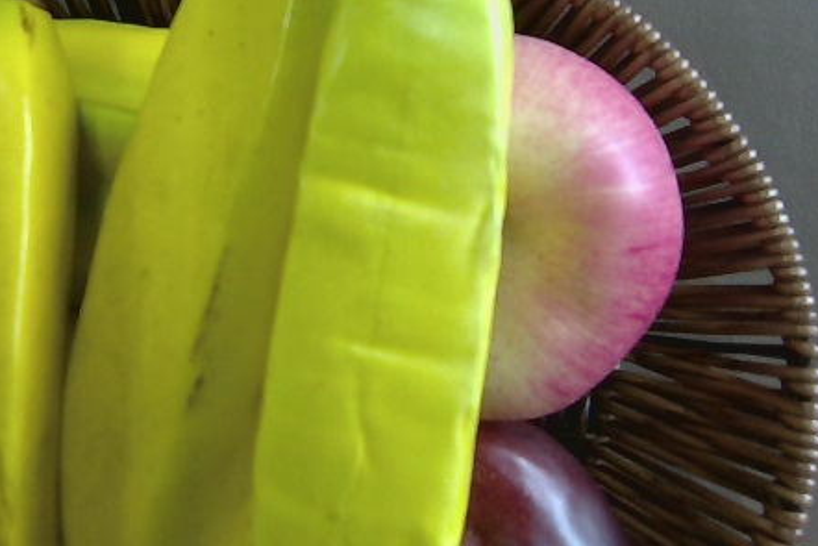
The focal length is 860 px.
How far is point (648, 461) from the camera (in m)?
0.22
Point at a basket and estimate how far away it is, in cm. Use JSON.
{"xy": [700, 437], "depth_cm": 21.0}
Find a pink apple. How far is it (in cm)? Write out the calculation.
Position in the image: (593, 221)
Opposite edges: (576, 398), (605, 74)
Apparent span = sqrt((605 - 576)**2 + (398 - 74)**2) = 325 px
Real span ~ 6.5 cm
Distance = focal length * real span / apparent span = 860 * 6.5 / 325 = 17.2 cm
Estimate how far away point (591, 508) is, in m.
0.19
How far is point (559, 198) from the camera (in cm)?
15.9
